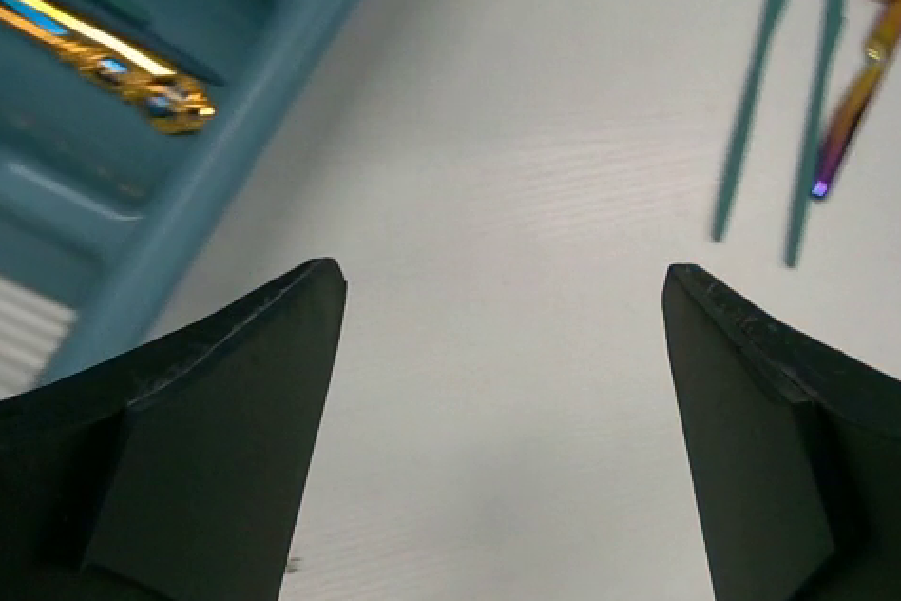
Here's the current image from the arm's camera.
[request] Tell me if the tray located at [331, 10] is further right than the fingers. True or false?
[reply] false
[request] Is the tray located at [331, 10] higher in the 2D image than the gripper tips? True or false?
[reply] true
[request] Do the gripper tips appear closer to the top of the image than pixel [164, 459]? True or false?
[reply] true
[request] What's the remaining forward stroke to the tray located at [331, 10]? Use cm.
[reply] 13.1
